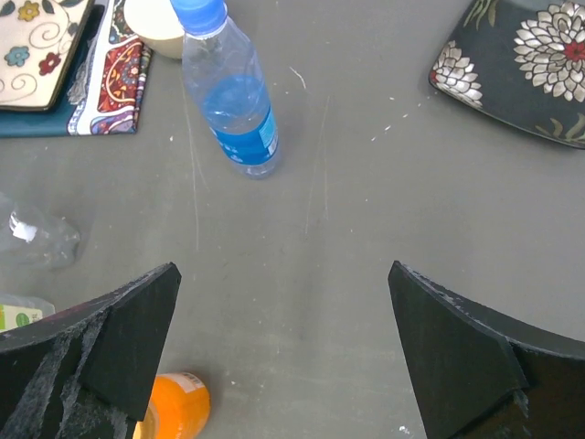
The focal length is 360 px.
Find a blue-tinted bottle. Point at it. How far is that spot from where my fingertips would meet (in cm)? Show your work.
Where the fingertips would meet: pixel (283, 271), depth ≈ 14.9 cm
Blue-tinted bottle: pixel (222, 72), depth ≈ 26.0 cm
Forward = object depth - fingertip depth = 26.0 - 14.9 = 11.1 cm
Right of the fingertips ≈ -4.7 cm
Down from the fingertips ≈ -12.9 cm
Straight-line distance = √(forward² + right² + down²) = √(11.1² + (-4.7)² + (-12.9)²) = 17.7 cm
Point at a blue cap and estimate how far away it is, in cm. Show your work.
Location: (202, 17)
Edges: (178, 17), (226, 17)
Size in pixels = 226 - 178 = 48 px
Actual size ≈ 3.0 cm
Depth = focal length × actual size / size in pixels = 360 × 3.0 / 48 = 22.5 cm
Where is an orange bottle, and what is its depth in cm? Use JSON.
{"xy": [179, 406], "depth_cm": 28.2}
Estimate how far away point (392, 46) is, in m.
0.46
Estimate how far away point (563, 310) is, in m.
0.35
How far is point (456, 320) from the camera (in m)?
0.09
